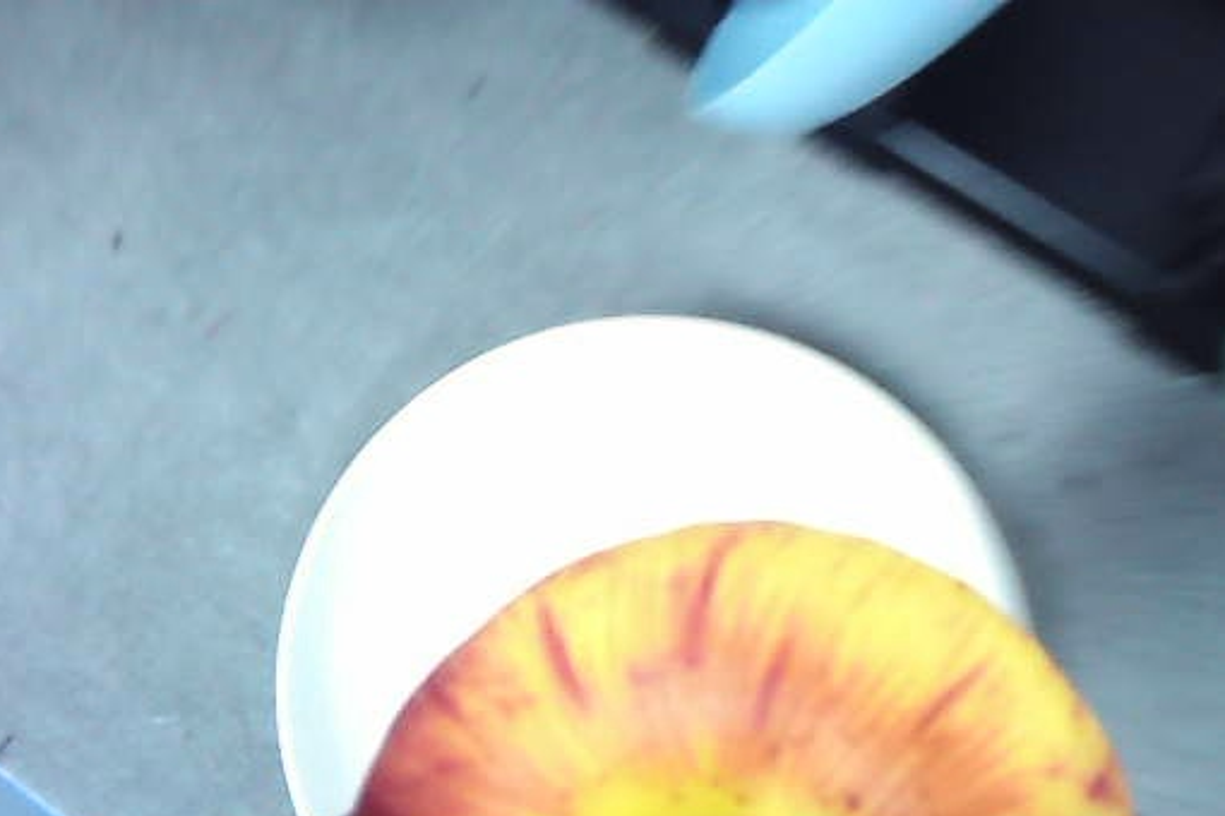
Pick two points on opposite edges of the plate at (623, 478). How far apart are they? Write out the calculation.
True size ≈ 18.6 cm
Edge pixels: (282, 626), (931, 433)
Size in the image = √((931 − 282)² + (626 − 433)²) = 677 px
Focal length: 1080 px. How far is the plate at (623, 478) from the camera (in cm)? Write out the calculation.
Depth = focal length × true size ÷ size in the image = 1080 × 18.6 ÷ 677 = 29.7 cm
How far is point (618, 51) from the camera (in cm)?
33.0
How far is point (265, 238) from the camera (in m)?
0.332
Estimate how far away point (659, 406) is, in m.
0.307
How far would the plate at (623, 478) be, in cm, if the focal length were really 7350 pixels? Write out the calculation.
Depth = focal length × true size ÷ size in the image = 7350 × 18.6 ÷ 677 = 201.9 cm
